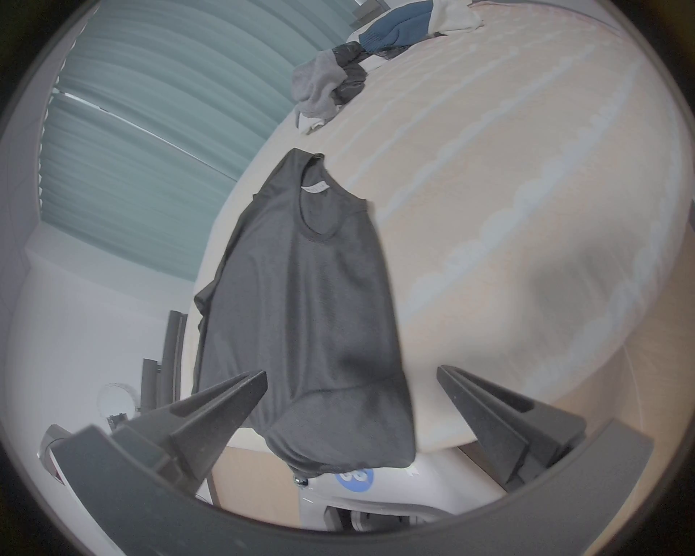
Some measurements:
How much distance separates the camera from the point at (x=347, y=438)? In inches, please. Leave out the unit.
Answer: 4.1
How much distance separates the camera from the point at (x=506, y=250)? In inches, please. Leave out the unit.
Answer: 3.2
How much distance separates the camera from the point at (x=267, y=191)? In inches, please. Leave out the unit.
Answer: 14.0
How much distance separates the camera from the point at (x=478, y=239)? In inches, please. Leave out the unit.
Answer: 3.7
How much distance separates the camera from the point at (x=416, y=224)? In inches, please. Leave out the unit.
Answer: 5.0
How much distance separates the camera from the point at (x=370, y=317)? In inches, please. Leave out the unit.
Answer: 4.8
